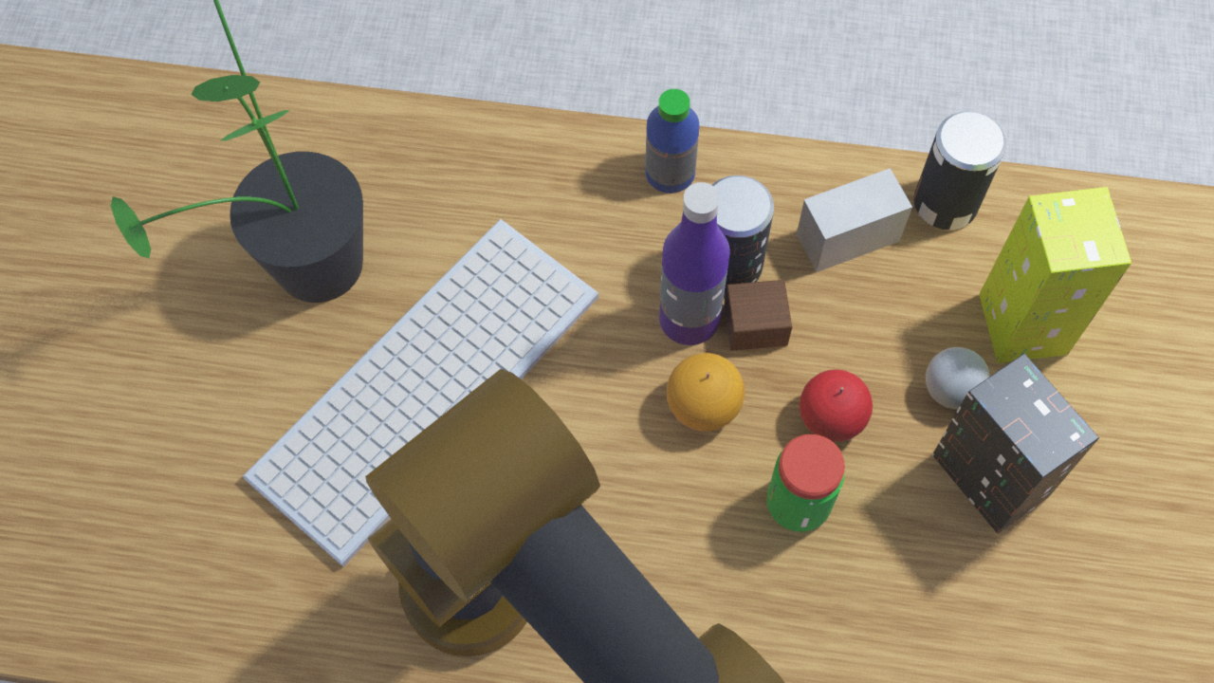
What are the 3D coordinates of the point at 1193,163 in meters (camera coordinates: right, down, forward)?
(0.930, -0.282, 2.250)

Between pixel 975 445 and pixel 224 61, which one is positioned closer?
pixel 975 445

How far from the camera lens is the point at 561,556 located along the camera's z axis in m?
0.81

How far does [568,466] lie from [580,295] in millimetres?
607

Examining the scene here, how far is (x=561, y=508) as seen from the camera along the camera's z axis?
80.4 centimetres

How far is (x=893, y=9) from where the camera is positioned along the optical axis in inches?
93.75

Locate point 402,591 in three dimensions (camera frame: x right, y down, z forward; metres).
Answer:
(-0.180, 0.220, 1.249)

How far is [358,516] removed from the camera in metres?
1.30

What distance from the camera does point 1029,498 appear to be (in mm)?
1222

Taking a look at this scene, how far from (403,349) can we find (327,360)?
7.7 centimetres

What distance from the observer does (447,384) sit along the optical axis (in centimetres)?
135.4

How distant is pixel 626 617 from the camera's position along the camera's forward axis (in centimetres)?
82.9

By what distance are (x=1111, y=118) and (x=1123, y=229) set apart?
93.5 centimetres

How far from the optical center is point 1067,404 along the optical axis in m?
1.19

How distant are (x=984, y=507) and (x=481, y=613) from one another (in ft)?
1.53

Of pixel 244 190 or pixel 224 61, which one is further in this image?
pixel 224 61

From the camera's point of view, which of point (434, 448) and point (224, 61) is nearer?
point (434, 448)
